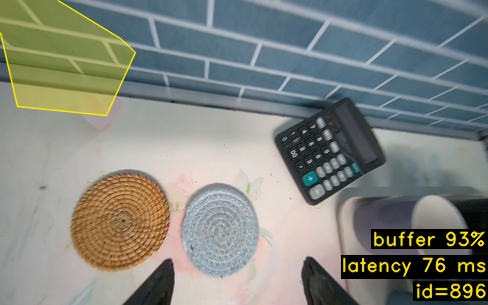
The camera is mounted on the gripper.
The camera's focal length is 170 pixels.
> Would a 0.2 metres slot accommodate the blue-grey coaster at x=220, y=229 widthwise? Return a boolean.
True
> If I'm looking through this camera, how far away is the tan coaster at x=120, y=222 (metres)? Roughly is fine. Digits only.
0.21
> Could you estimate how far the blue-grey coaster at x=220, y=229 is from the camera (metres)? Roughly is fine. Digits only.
0.23
